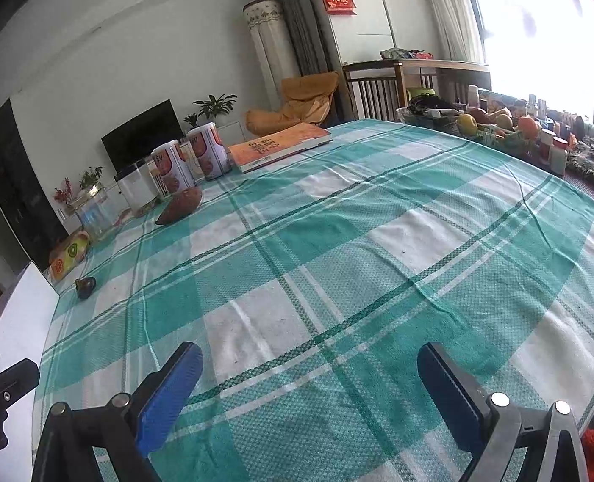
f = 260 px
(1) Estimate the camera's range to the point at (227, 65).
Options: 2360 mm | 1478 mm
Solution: 2360 mm
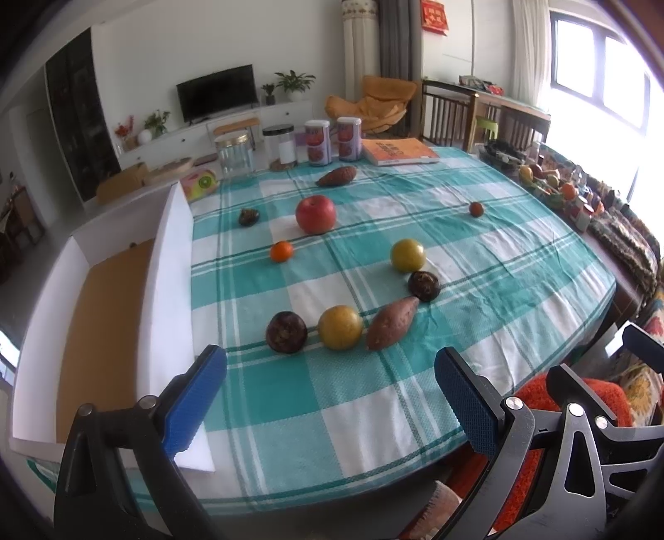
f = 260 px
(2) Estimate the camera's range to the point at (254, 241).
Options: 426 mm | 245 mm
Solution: 426 mm
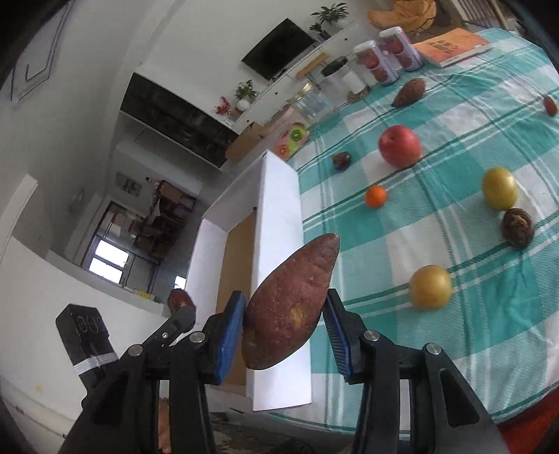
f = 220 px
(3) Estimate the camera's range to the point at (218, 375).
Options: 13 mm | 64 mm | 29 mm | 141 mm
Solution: 64 mm
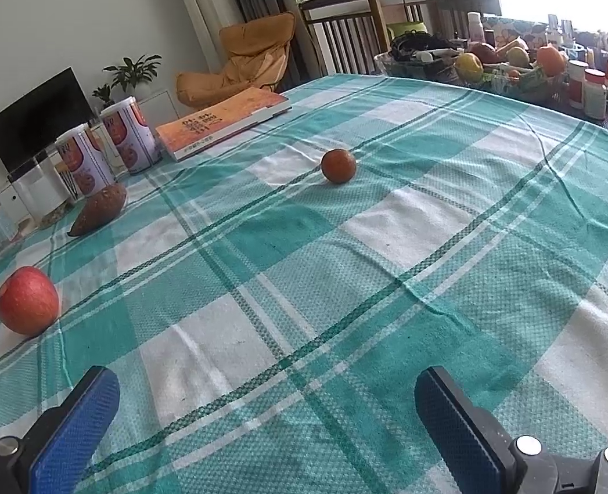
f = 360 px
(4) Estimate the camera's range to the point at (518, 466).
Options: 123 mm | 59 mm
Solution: 59 mm
